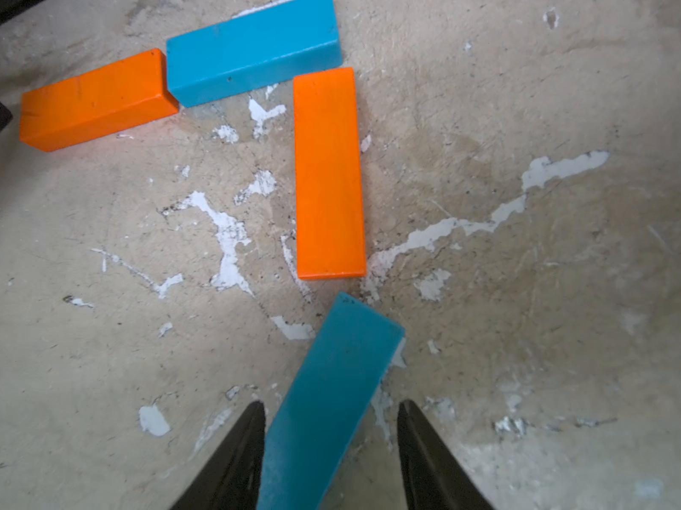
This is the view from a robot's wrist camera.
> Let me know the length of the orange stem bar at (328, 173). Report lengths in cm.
9.0 cm
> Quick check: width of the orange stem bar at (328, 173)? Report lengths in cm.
2.9 cm
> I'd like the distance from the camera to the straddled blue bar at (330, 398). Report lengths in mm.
110 mm
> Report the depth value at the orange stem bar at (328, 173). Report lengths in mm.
125 mm
